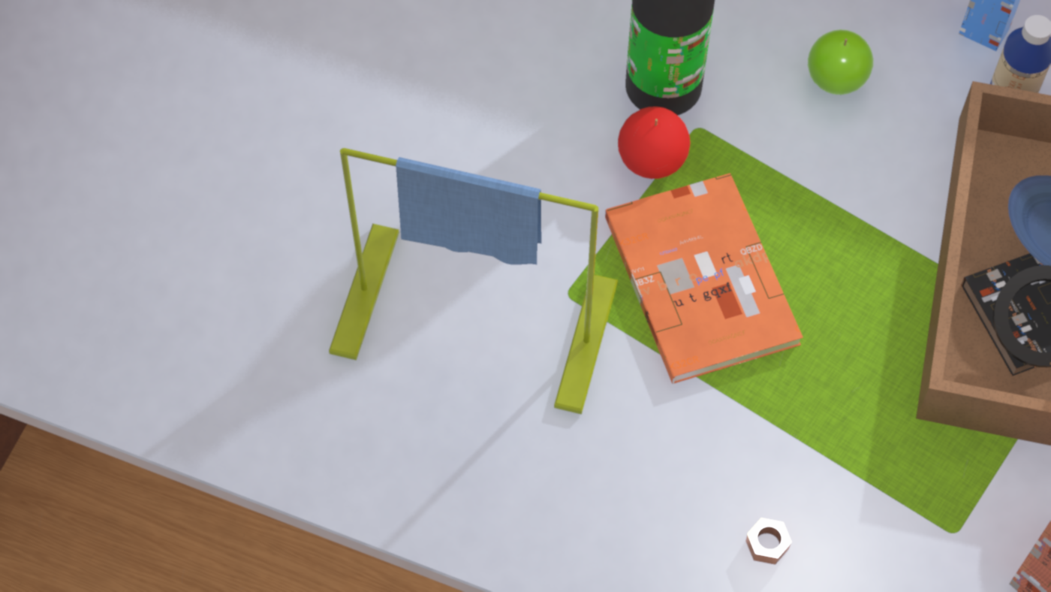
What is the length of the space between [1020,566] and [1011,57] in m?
0.563

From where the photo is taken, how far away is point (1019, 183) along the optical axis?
210.9 centimetres

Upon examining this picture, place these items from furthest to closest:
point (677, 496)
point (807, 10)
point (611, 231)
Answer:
point (807, 10) → point (611, 231) → point (677, 496)

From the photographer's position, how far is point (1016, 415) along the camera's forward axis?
199.1 centimetres

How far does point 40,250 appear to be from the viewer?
2139 millimetres

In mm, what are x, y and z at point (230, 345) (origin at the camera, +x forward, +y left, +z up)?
(2086, 313, -52)

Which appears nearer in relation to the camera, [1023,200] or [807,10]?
[1023,200]

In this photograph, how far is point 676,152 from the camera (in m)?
2.130

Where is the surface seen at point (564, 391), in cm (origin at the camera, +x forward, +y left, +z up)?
(204.8, -4.1, -10.0)

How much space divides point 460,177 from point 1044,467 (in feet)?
2.250

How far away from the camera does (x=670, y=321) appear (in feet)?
6.819

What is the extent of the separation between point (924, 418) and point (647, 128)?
0.426m

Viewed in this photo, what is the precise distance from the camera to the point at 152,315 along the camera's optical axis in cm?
210.3

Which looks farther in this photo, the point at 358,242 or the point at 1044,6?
the point at 1044,6

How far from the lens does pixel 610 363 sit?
207.7 cm

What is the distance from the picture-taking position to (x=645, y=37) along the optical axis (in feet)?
6.894

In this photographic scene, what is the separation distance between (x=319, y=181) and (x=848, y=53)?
0.604 m
